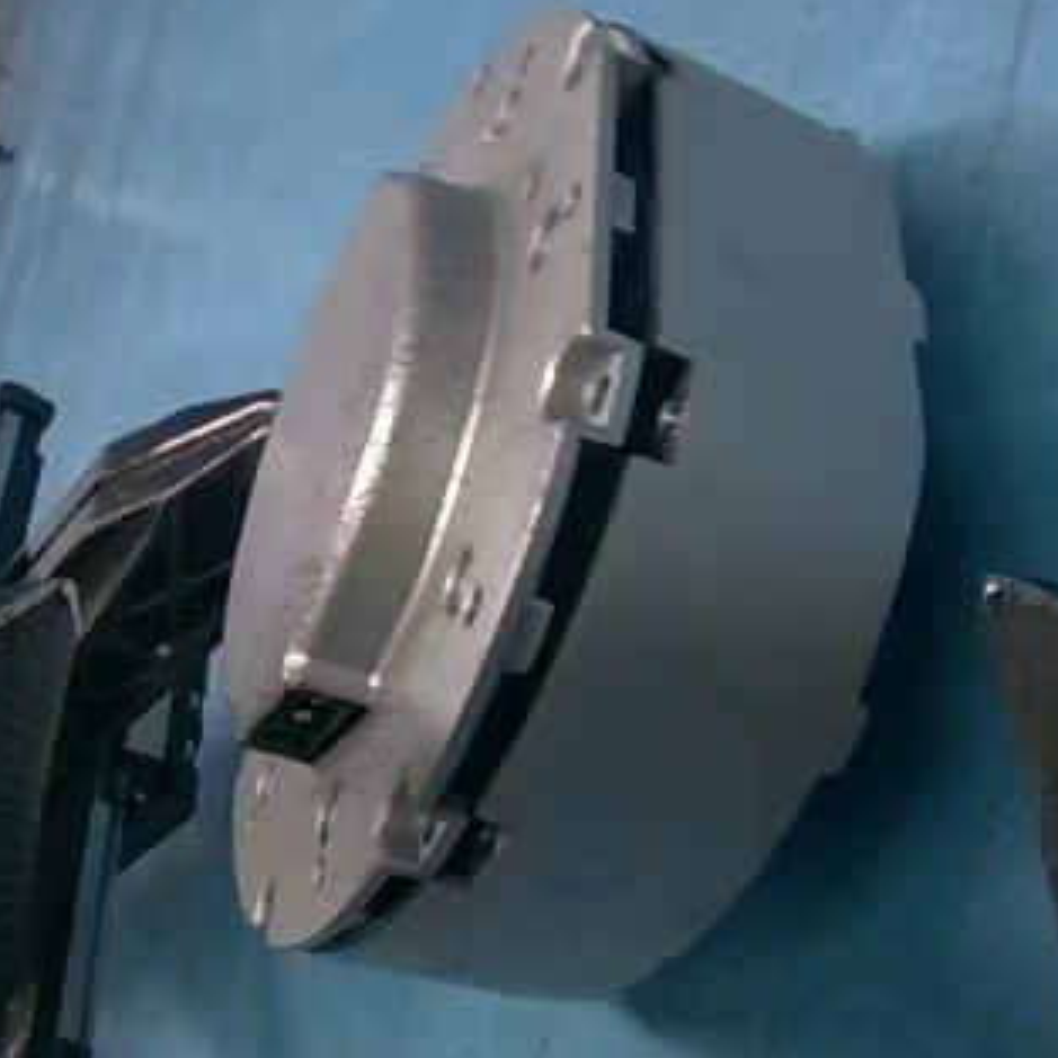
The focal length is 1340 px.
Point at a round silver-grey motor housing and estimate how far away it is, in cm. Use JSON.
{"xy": [583, 501], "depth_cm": 9.7}
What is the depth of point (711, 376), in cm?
9.9
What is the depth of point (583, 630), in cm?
9.7
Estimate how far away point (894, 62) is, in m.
0.144
